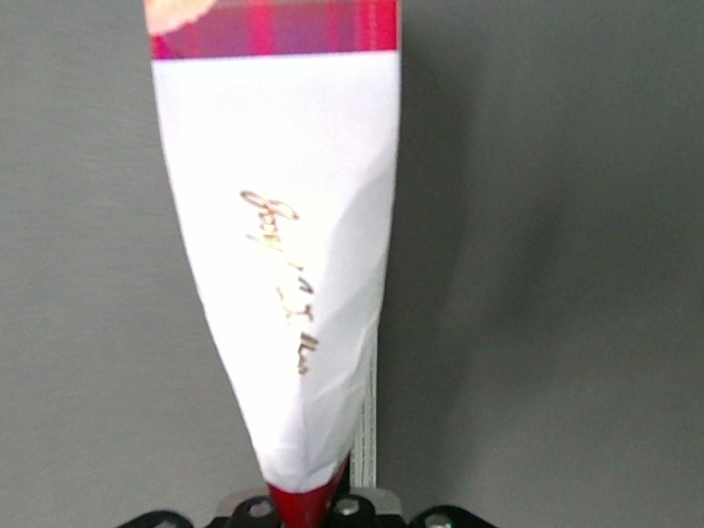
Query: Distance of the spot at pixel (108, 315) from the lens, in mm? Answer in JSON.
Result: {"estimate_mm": 214}
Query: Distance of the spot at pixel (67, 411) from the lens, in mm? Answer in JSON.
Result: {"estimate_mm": 224}
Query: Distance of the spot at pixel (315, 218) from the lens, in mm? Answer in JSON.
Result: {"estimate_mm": 98}
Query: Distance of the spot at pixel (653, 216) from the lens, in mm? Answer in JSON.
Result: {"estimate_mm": 212}
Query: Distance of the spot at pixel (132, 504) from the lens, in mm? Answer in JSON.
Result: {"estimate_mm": 237}
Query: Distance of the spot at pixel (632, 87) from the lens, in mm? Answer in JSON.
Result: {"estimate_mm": 200}
